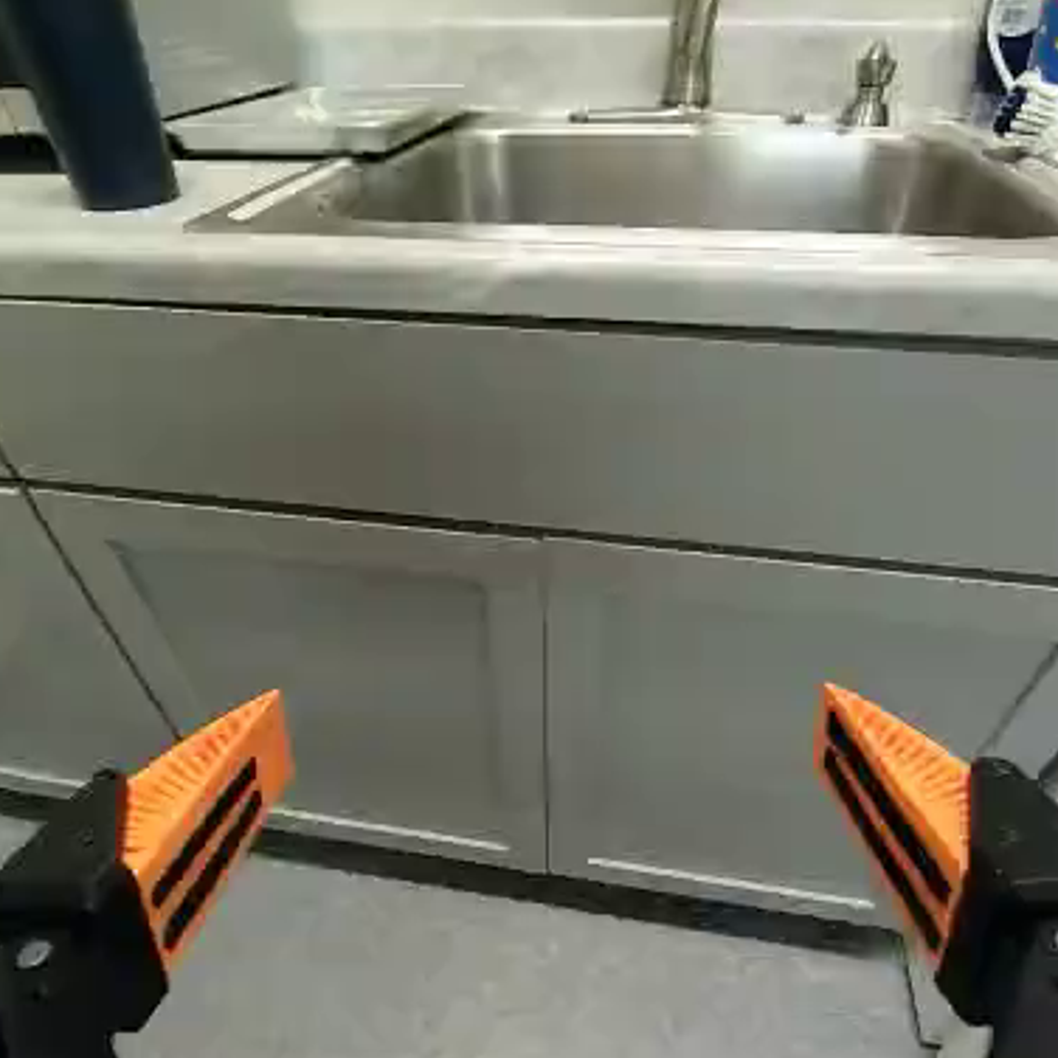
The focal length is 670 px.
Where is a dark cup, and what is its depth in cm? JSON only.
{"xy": [80, 54], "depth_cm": 42.3}
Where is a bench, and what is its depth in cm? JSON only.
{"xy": [575, 279], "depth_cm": 38.8}
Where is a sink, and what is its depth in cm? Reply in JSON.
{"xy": [690, 187], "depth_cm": 75.3}
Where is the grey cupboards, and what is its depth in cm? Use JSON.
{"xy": [299, 673], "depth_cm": 69.0}
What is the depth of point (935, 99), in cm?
77.0
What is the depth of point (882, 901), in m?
0.787
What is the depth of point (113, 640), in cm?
70.2
